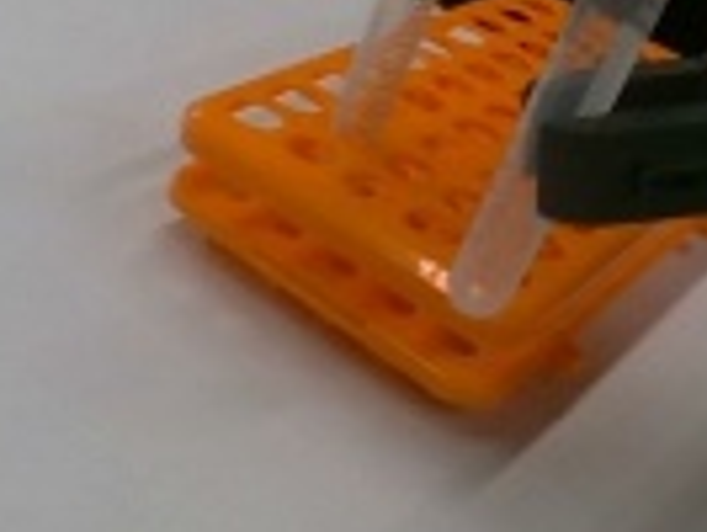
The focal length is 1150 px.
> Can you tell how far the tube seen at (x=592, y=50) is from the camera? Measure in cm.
Approximately 24.7 cm.
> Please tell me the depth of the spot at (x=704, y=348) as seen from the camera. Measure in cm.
It's about 42.2 cm away.
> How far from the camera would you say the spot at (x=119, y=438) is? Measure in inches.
Estimated at 11.6 in.
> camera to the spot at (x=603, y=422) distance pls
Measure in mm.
Roughly 369 mm from the viewpoint.
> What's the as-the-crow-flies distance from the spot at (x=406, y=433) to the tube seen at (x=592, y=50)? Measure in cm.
It's about 13.2 cm.
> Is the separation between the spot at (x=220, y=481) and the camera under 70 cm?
Yes.
